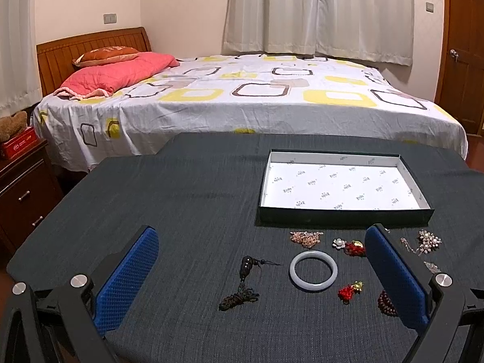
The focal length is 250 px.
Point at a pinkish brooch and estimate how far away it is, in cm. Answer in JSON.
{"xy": [305, 237], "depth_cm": 38.4}
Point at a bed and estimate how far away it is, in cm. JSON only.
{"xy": [246, 107], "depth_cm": 81.4}
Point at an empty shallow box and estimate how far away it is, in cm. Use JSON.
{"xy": [343, 216], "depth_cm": 39.6}
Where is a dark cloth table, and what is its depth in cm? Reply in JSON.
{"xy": [181, 220], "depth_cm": 42.2}
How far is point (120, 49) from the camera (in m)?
1.326
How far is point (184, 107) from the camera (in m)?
0.843
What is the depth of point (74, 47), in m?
1.213
